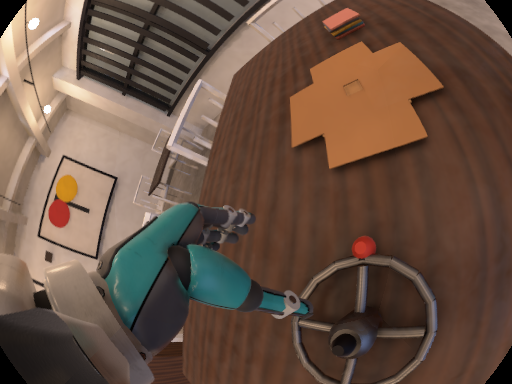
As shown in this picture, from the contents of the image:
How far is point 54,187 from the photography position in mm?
2199

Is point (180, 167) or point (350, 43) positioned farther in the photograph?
point (180, 167)

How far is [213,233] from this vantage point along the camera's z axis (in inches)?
4.93

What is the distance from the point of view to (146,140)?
4.104 m

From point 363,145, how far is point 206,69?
295.9 centimetres

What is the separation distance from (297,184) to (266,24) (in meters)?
2.495

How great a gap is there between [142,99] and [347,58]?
11.938 feet

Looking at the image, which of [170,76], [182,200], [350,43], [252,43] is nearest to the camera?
[350,43]

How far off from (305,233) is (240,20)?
2494 millimetres

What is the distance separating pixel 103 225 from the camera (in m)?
2.962

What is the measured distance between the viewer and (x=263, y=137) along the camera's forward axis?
1.294ft

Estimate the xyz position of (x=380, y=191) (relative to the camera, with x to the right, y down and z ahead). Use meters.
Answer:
(0.145, -0.001, 0.175)

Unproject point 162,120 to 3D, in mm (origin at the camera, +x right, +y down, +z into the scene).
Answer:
(-1869, -1429, 3069)

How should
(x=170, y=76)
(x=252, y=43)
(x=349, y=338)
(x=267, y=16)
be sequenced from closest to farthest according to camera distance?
1. (x=349, y=338)
2. (x=267, y=16)
3. (x=252, y=43)
4. (x=170, y=76)

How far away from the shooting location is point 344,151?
0.217 metres

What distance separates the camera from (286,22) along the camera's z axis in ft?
5.014

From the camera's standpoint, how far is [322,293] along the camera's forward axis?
0.186 m

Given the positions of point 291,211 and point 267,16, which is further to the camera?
point 267,16

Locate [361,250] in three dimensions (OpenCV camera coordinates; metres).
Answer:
(0.097, 0.054, 0.141)

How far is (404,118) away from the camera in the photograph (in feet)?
0.514

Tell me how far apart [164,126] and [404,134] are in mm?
3788

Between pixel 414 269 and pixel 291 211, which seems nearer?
pixel 414 269

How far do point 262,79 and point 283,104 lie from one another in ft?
0.750
